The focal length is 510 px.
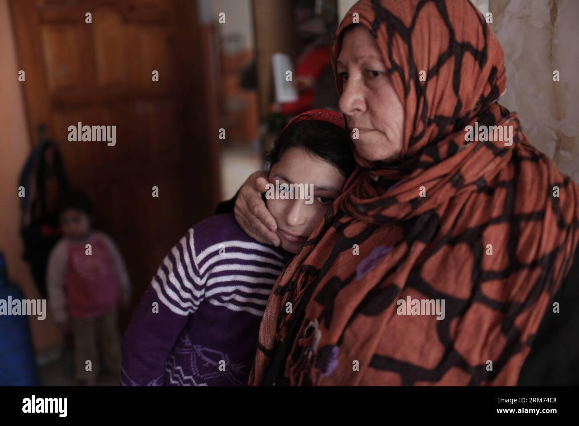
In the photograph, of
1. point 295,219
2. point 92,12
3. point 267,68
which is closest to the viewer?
point 295,219

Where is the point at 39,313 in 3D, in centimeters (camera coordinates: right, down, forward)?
(-150, 60, 305)

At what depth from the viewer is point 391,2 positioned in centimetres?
94

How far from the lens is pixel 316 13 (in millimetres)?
2246

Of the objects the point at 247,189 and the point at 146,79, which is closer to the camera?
the point at 247,189

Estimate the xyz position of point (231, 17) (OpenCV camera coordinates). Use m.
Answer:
(-0.60, -2.03, 5.27)

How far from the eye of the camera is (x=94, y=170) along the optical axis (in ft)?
10.4

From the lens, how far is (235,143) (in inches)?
232

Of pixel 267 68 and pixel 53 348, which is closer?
pixel 267 68

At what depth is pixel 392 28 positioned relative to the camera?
0.91 m

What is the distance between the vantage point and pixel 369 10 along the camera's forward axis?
940 millimetres

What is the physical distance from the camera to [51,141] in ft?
9.41

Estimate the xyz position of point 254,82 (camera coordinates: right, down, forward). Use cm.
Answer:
(-21, -78, 304)

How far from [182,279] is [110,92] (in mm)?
2369

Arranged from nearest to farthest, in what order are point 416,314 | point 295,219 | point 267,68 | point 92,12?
point 416,314
point 295,219
point 267,68
point 92,12

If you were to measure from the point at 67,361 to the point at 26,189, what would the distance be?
1.09 metres

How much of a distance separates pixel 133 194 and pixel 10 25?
1.19 metres

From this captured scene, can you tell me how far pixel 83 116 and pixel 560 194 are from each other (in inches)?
112

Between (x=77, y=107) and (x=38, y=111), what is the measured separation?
0.23 meters

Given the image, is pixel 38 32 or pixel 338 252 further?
pixel 38 32

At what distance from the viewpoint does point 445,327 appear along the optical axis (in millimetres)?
862

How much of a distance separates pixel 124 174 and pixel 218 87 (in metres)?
2.37

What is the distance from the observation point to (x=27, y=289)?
3008mm
